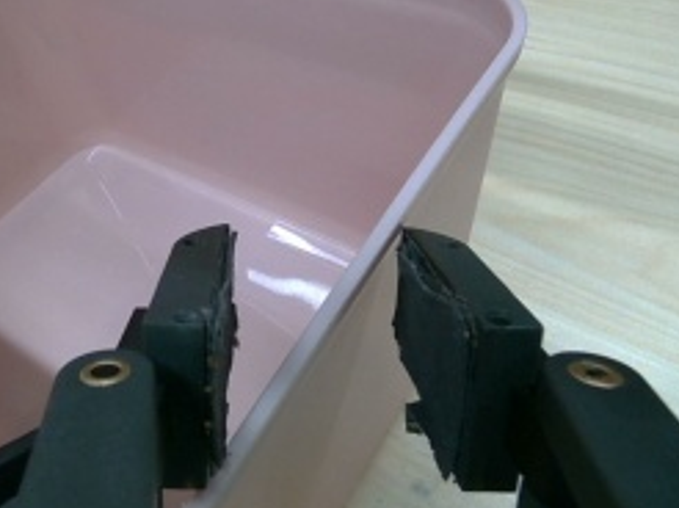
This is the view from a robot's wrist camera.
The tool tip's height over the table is 11.4 centimetres.
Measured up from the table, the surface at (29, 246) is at 0.0 centimetres.
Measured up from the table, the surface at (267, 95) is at 6.5 centimetres.
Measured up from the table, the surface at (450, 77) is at 9.3 centimetres.
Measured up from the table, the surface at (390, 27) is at 10.3 centimetres.
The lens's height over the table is 20.6 centimetres.
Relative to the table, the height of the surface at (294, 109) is 6.3 centimetres.
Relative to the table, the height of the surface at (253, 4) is 10.1 centimetres.
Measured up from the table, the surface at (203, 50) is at 7.8 centimetres.
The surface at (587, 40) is 0.0 centimetres above the table.
